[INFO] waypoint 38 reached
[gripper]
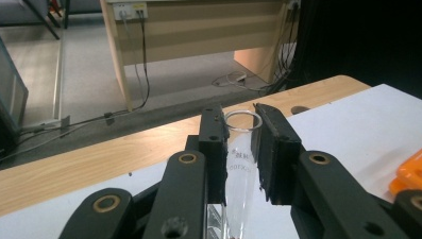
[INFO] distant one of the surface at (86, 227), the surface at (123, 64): surface at (123, 64)
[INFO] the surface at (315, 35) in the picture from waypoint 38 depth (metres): 1.33
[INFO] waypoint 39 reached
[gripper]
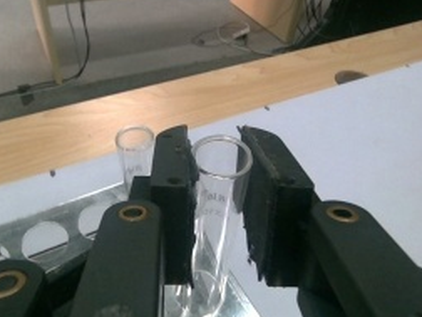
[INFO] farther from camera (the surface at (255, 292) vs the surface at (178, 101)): surface at (178, 101)
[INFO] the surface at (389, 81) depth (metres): 0.41
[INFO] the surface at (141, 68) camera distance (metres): 1.63
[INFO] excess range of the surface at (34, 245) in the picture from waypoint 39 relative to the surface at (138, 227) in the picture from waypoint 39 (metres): 0.07
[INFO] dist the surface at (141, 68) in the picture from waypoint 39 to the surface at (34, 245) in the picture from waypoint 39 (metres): 1.57
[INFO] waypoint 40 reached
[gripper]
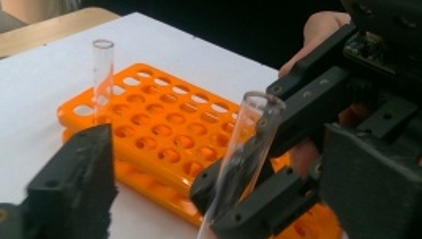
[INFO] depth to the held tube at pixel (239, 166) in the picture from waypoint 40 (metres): 0.13
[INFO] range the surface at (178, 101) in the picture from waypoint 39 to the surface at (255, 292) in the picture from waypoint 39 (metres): 0.22
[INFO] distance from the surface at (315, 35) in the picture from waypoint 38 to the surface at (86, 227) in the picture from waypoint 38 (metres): 1.52
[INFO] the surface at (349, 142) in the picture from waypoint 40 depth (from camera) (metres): 0.09
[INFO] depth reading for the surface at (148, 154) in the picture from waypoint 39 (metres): 0.13
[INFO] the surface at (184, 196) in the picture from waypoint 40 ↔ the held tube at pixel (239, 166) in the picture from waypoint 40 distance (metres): 0.15
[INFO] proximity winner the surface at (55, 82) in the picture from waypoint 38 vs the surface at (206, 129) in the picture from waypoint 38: surface at (206, 129) in the picture from waypoint 38
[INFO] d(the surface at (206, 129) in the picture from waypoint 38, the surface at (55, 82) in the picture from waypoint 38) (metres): 2.28
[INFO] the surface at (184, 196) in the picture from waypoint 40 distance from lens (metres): 0.27
